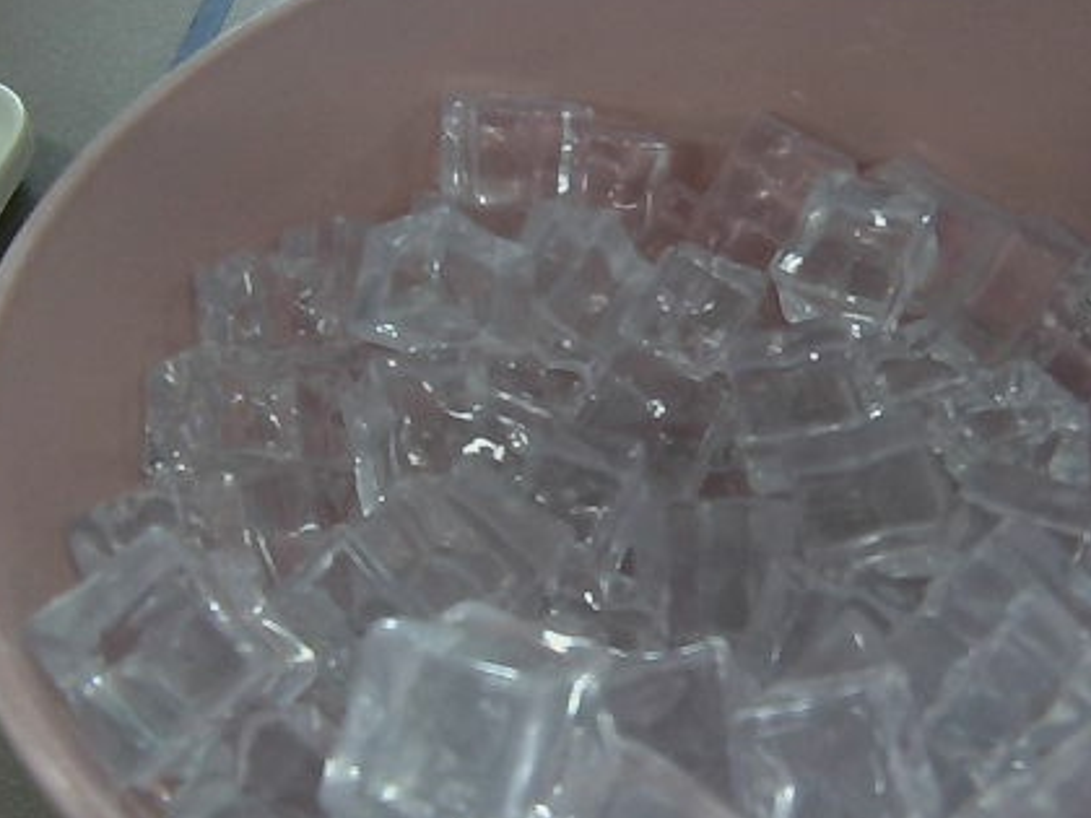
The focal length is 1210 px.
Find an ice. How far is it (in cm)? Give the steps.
Pixel: (458, 733)
Edge pixels: (349, 708), (560, 781)
Size in the image = sqrt((560 - 349)^2 + (781 - 708)^2) = 223 px
True size: about 2.6 cm
Distance from the camera = focal length * true size / size in the image = 1210 * 2.6 / 223 = 14.1 cm
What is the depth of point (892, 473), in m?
0.199
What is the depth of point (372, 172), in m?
0.226
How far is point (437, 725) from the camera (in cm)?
13.9
